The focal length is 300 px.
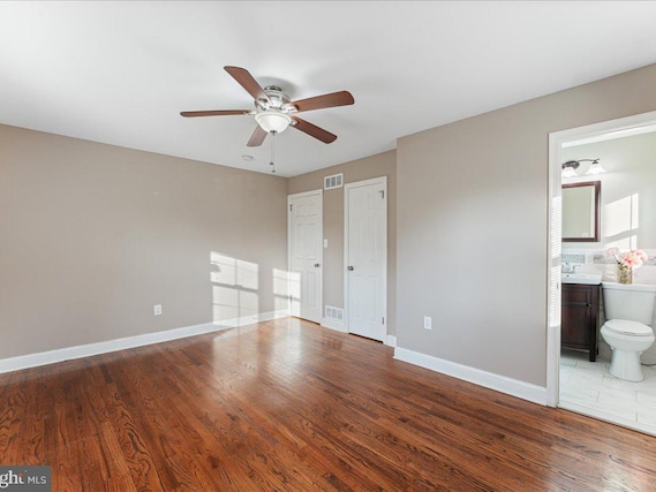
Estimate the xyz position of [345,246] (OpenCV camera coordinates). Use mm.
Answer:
(266, 0, 4458)

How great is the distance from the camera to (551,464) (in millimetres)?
1714

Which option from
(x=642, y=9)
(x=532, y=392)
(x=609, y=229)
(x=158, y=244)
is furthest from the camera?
(x=158, y=244)

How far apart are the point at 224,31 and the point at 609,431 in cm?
355

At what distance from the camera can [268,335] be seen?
4.25 m

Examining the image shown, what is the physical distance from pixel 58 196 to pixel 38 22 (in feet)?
7.56

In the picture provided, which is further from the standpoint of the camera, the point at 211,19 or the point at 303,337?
the point at 303,337

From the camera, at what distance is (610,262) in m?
3.19

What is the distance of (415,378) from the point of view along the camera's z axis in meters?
2.87

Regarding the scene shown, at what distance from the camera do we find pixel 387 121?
2.95 metres

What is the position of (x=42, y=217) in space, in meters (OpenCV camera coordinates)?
(-3.03, -0.31, 3.36)

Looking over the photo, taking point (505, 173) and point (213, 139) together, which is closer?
point (505, 173)

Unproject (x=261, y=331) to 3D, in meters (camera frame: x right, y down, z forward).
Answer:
(-0.96, 1.25, 4.47)

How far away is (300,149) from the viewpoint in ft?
12.4

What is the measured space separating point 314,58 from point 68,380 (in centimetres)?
356

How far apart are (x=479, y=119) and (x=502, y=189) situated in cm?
70

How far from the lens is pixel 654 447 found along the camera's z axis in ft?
5.98

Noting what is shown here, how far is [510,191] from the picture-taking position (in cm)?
255

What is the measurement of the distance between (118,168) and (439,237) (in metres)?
3.86

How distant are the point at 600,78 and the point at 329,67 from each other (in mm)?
1951

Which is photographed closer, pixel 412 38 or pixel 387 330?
pixel 412 38

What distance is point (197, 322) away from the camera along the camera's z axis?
4.38 meters

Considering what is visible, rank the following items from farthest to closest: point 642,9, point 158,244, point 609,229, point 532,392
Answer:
point 158,244
point 609,229
point 532,392
point 642,9
